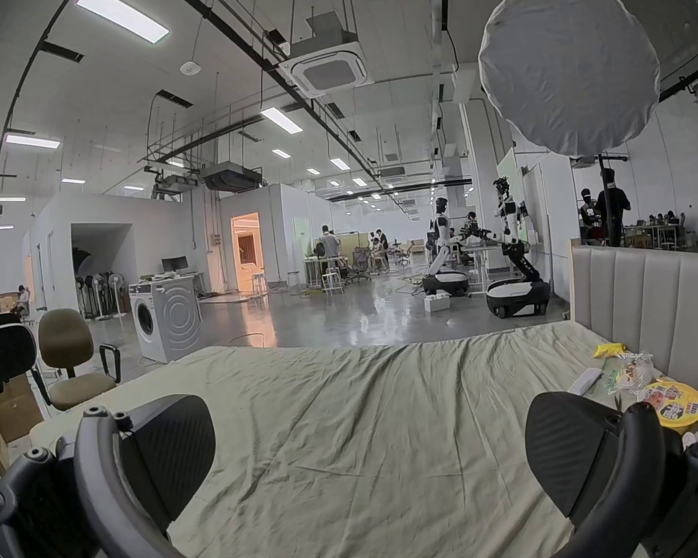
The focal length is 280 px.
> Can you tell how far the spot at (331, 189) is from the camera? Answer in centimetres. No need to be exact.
818 centimetres
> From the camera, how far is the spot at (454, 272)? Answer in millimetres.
4186 millimetres
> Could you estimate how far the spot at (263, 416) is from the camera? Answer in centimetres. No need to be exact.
74 centimetres
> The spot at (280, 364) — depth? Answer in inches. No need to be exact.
45 inches
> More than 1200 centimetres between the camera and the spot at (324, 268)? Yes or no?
No
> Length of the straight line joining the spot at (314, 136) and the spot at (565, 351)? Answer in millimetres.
8194 millimetres
